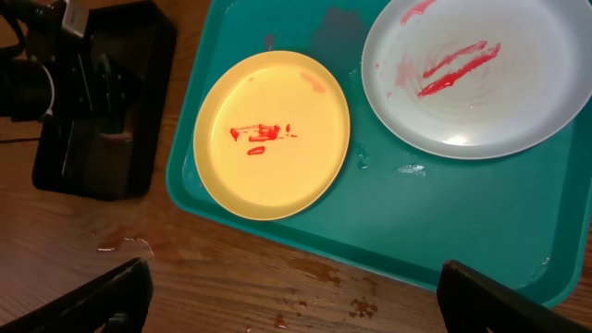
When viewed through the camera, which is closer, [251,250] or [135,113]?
[251,250]

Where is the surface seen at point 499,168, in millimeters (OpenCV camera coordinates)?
(181, 3, 262)

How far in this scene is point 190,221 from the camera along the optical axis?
0.372 m

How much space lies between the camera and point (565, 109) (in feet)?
0.798

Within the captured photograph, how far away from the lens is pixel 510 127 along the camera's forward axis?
26.2cm

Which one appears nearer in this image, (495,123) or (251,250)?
(495,123)

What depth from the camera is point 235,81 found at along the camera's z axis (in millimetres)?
363

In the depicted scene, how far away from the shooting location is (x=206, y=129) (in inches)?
14.45

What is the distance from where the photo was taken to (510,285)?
24.7 centimetres

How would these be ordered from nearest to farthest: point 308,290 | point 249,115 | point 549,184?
point 549,184 → point 308,290 → point 249,115

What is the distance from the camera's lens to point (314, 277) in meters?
0.306

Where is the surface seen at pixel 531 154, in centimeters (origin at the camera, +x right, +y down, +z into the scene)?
(20.4, -0.9, 25.5)

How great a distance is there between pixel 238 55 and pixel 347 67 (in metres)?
0.144

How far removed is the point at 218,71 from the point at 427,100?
253mm

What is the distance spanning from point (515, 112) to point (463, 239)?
12.1cm

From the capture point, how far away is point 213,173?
35.8 centimetres

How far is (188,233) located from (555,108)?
0.393 metres
